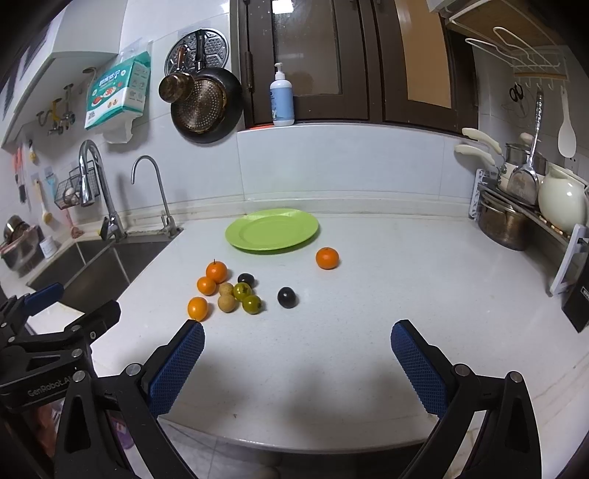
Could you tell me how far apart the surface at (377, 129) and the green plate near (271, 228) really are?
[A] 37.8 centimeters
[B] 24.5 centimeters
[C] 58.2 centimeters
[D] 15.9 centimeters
A
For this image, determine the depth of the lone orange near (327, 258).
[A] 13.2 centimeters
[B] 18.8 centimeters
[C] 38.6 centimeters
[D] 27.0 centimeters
C
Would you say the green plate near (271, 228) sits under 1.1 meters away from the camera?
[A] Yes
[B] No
A
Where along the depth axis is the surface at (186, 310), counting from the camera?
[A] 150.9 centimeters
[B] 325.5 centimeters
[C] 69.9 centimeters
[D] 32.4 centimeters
D
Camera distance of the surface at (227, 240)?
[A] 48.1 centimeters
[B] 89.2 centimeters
A
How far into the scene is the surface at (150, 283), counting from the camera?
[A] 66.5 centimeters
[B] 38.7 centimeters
B
